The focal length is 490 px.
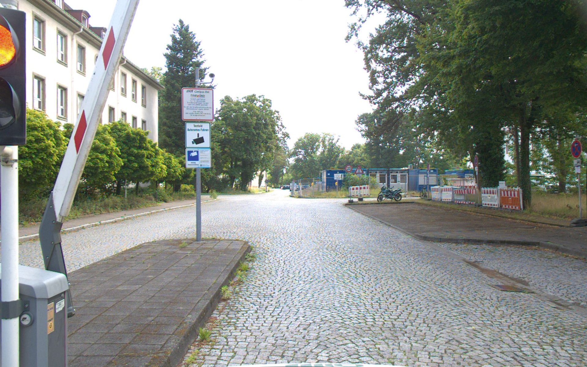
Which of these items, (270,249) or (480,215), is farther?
(480,215)

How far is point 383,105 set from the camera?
39499mm

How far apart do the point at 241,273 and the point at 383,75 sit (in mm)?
32599

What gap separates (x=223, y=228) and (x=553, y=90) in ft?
38.4

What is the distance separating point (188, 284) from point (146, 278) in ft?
2.71

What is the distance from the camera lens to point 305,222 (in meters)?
20.5

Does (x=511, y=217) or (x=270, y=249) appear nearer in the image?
(x=270, y=249)

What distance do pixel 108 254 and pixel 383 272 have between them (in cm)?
600

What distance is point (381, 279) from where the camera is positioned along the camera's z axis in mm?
8421

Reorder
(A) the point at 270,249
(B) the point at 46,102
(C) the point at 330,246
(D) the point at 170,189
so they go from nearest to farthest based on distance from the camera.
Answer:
(A) the point at 270,249 → (C) the point at 330,246 → (B) the point at 46,102 → (D) the point at 170,189

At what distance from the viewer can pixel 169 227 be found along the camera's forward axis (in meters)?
18.1

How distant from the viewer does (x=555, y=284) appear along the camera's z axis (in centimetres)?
847

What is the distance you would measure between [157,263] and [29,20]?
20.7ft

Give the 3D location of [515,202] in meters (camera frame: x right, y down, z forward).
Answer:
(10.69, 1.03, 24.29)

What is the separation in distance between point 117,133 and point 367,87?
20457mm

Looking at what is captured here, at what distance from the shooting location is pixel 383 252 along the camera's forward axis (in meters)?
12.1

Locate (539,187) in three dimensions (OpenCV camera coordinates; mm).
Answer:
(21015, 536, 43012)

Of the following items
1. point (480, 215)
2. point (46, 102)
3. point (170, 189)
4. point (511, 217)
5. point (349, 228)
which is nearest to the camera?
point (349, 228)

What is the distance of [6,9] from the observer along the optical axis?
2175mm

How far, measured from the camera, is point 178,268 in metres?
8.08

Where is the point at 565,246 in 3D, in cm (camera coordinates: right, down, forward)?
(641, 150, 1184)

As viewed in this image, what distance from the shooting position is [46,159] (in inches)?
740

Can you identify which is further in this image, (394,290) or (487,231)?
(487,231)
